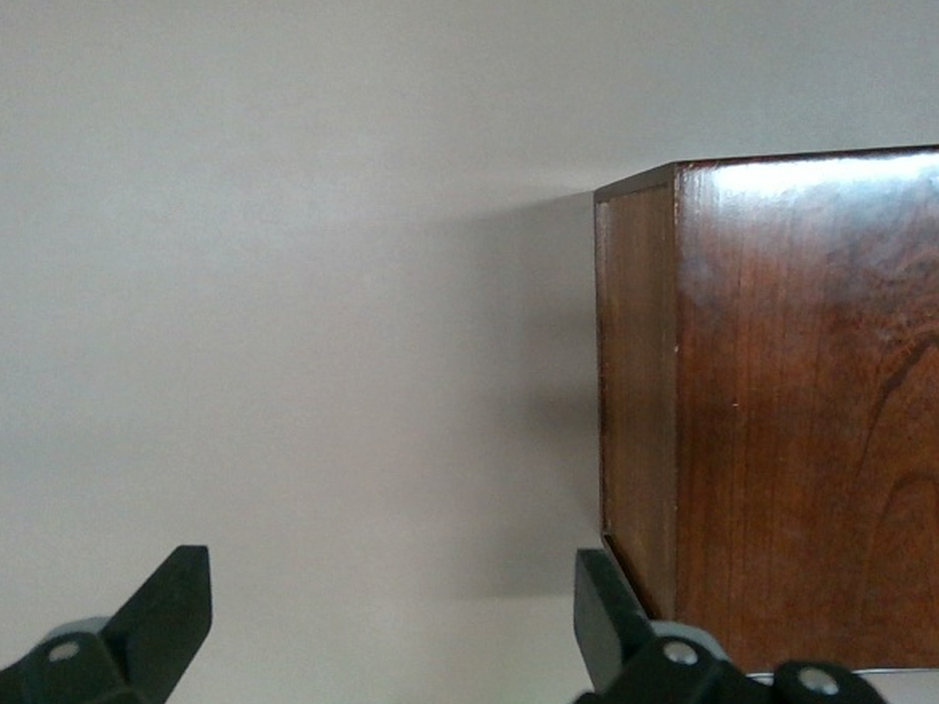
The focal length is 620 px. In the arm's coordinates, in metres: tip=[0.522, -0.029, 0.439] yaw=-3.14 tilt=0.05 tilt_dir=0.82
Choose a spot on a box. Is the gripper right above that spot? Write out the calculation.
Box: at (779, 406)
Where the gripper would land: (436, 354)
Error right in the picture ≈ 0.221 m
Error up in the picture ≈ -0.007 m
Picture right, in the arm's axes = (cos(yaw), sin(yaw)) = (cos(-3.14), sin(-3.14)) = (-1.000, -0.002)
Picture up, in the arm's axes = (-sin(yaw), cos(yaw)) = (0.002, -1.000)
Move = error right · picture right + error up · picture up = 0.221 · (-1.000, -0.002) + (-0.007) · (0.002, -1.000) = (-0.221, 0.007) m
Goal = tip + move = (0.522, -0.029) + (-0.221, 0.007) = (0.301, -0.022) m
Distance to move = √((-0.221)² + 0.007²) = 0.221 m
Lined up (within 0.02 m)? 0.221 ≥ 0.02, so no
